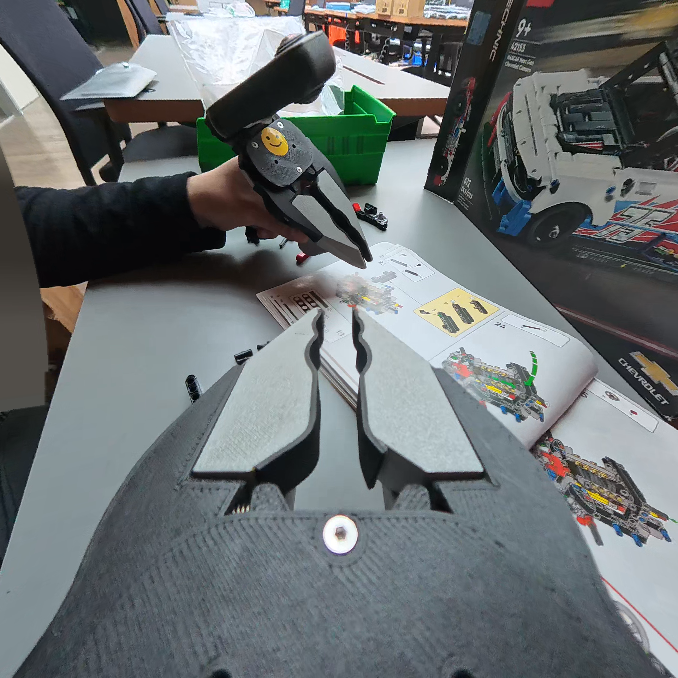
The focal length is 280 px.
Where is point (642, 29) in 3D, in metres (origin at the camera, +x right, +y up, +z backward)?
(0.232, 0.236, -0.217)

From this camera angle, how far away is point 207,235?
1.062ft

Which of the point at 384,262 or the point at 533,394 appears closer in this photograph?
the point at 533,394

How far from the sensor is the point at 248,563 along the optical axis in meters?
0.046

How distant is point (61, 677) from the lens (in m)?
0.036

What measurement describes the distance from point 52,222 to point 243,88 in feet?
0.787

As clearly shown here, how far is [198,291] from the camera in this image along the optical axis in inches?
12.22

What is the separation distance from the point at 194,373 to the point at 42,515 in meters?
0.120

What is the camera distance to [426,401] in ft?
0.271

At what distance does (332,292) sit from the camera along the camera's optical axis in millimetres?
317

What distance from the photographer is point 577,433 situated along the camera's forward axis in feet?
0.718

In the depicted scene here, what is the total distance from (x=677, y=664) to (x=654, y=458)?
118 millimetres

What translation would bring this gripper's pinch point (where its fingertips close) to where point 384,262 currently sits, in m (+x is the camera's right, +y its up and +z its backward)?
(0.057, 0.081, -0.203)

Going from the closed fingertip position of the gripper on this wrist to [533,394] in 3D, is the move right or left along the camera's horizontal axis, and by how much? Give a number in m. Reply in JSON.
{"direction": "right", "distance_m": 0.149}

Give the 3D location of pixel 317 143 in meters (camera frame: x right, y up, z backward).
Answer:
(-0.031, 0.293, -0.426)

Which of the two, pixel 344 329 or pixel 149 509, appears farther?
pixel 344 329

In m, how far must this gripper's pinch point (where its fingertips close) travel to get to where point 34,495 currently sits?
0.227

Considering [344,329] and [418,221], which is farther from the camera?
[418,221]

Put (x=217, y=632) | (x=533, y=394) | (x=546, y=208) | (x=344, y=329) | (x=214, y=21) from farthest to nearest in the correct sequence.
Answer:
(x=214, y=21)
(x=546, y=208)
(x=344, y=329)
(x=533, y=394)
(x=217, y=632)

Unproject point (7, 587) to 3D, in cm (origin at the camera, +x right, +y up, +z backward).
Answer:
(-17.9, -13.5, -15.4)

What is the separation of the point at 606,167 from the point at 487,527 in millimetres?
347

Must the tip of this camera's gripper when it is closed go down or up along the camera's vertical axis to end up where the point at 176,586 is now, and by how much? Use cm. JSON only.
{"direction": "down", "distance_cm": 5.2}

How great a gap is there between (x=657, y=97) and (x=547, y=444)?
0.276m

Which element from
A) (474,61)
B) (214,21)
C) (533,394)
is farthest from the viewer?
(214,21)

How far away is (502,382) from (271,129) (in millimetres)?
293

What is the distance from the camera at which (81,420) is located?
0.215m

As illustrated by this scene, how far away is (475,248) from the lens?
1.268ft
